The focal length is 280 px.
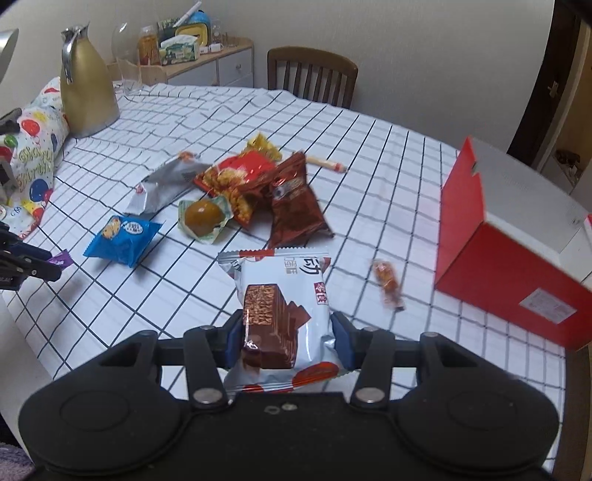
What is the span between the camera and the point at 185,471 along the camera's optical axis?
0.112 feet

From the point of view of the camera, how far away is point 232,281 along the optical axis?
274 millimetres

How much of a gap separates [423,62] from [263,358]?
1259 millimetres

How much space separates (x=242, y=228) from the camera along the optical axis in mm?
320

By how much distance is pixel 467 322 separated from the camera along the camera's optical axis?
0.826ft

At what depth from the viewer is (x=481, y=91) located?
0.82 metres

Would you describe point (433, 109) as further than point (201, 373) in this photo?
Yes

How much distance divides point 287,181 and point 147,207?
0.563 feet

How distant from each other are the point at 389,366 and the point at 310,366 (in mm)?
58

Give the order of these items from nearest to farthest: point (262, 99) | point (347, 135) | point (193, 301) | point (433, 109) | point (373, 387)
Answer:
point (373, 387) < point (193, 301) < point (347, 135) < point (262, 99) < point (433, 109)

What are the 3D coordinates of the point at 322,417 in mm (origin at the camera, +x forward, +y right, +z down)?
(51, 7, 36)

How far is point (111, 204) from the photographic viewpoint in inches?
13.28

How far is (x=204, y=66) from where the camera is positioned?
2.696 feet

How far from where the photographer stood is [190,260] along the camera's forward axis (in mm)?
287

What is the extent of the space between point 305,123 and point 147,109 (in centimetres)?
41.1

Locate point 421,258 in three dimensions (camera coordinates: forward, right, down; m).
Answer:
(0.305, 0.157, 0.008)

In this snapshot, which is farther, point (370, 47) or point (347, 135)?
point (370, 47)

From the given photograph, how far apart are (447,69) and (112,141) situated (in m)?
1.23

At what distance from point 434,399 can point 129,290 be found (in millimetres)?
292

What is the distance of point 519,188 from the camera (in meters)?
0.31

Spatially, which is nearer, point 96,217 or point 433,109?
point 96,217

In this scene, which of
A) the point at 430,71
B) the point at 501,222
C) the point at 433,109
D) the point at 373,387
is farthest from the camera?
the point at 433,109

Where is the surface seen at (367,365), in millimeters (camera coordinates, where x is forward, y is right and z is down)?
(72, 22, 32)
